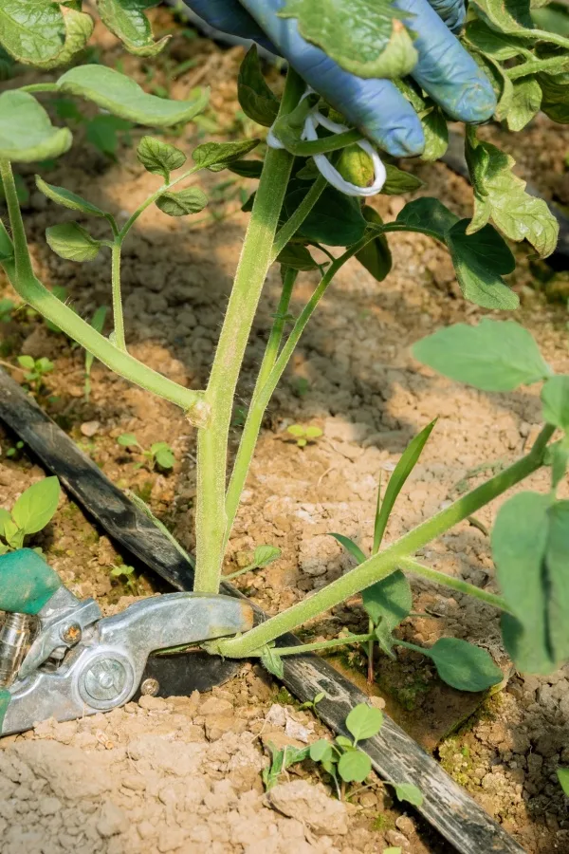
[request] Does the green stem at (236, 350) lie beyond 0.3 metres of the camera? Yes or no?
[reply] yes
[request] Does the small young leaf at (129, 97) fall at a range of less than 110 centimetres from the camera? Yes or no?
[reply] yes
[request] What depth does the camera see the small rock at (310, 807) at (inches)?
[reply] 19.8
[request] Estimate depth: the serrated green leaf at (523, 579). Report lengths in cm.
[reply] 40.5
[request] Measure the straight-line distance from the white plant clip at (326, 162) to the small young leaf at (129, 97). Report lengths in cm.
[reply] 7.8
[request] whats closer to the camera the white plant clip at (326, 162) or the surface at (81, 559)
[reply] white plant clip at (326, 162)
